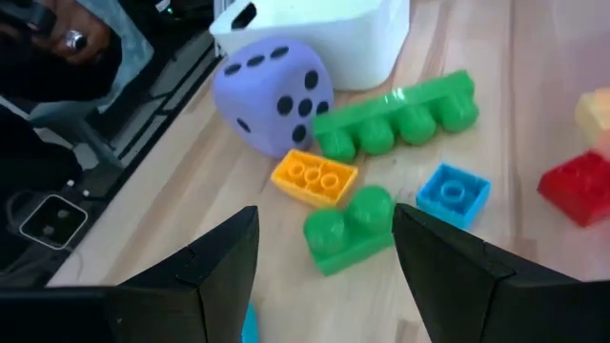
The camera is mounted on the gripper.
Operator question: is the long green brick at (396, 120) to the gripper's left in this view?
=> No
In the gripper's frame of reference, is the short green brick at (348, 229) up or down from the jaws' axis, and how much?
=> Down by 4.6 cm
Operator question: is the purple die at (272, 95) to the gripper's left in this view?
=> Yes
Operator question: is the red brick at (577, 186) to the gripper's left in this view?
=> No
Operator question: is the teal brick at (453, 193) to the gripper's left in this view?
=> No
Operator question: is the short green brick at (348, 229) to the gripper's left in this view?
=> No
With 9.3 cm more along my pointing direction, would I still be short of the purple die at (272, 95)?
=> Yes
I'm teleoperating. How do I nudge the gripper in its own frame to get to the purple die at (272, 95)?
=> Left by 3.5 cm, up by 2.5 cm, forward by 14.5 cm
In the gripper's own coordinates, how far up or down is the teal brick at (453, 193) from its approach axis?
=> Down by 2.6 cm
